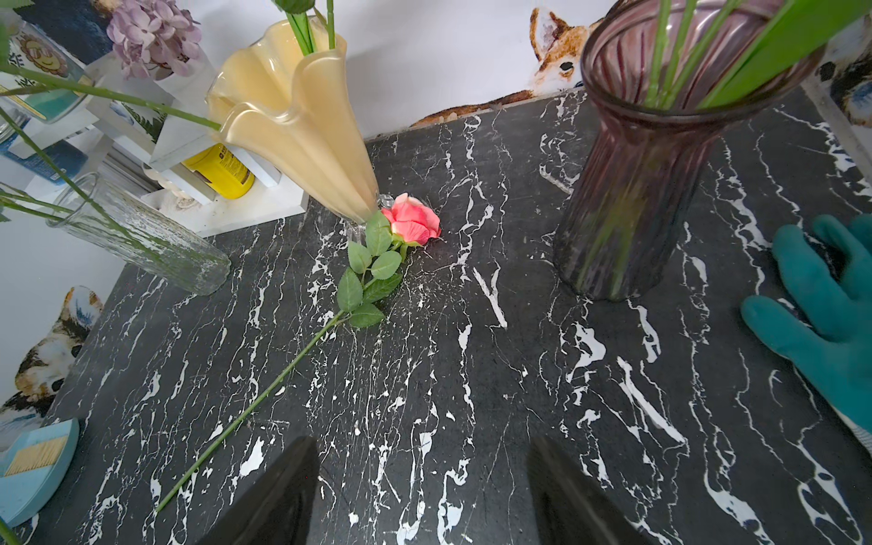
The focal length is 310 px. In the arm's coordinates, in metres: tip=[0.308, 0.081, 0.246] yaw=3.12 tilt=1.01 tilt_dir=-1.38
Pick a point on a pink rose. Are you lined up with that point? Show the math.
Pink rose: at (413, 220)
Where the gripper would land if lowered vertically: (505, 459)
Offset right in the image: about -0.082 m
Offset up in the image: about 0.246 m
Image right, in the arm's axes = (cos(yaw), sin(yaw)) = (cos(3.12), sin(3.12)) = (-1.000, 0.022)
Image up, in the arm's axes = (-sin(yaw), cos(yaw)) = (-0.022, -1.000)
Move = offset right * image right + offset up * image up = -0.082 * (-1.000, 0.022) + 0.246 * (-0.022, -1.000) = (0.077, -0.248) m
Target = tip + move = (0.308, 0.081) + (0.077, -0.248) = (0.385, -0.167) m
Length of the move = sqrt(0.077^2 + (-0.248)^2) = 0.260 m
Lined up (within 0.02 m)? 0.260 >= 0.02, so no
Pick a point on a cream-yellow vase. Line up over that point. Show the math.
Cream-yellow vase: at (259, 114)
Where the gripper would land if lowered vertically: (505, 459)
Offset right in the image: about -0.150 m
Offset up in the image: about 0.226 m
Image right, in the arm's axes = (cos(yaw), sin(yaw)) = (cos(3.12), sin(3.12)) = (-1.000, 0.022)
Image up, in the arm's axes = (-sin(yaw), cos(yaw)) = (-0.022, -1.000)
Move = offset right * image right + offset up * image up = -0.150 * (-1.000, 0.022) + 0.226 * (-0.022, -1.000) = (0.145, -0.229) m
Target = tip + move = (0.308, 0.081) + (0.145, -0.229) = (0.453, -0.148) m
Length of the move = sqrt(0.145^2 + (-0.229)^2) = 0.271 m
Lined up before the move (within 0.02 m)? 0.271 >= 0.02, so no
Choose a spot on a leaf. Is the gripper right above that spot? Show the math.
Leaf: at (349, 292)
Where the gripper would land if lowered vertically: (505, 459)
Offset right in the image: about -0.174 m
Offset up in the image: about 0.174 m
Image right, in the arm's axes = (cos(yaw), sin(yaw)) = (cos(3.12), sin(3.12)) = (-1.000, 0.022)
Image up, in the arm's axes = (-sin(yaw), cos(yaw)) = (-0.022, -1.000)
Move = offset right * image right + offset up * image up = -0.174 * (-1.000, 0.022) + 0.174 * (-0.022, -1.000) = (0.170, -0.178) m
Target = tip + move = (0.308, 0.081) + (0.170, -0.178) = (0.478, -0.097) m
Length of the move = sqrt(0.170^2 + (-0.178)^2) = 0.246 m
Lined up (within 0.02 m)? 0.246 >= 0.02, so no
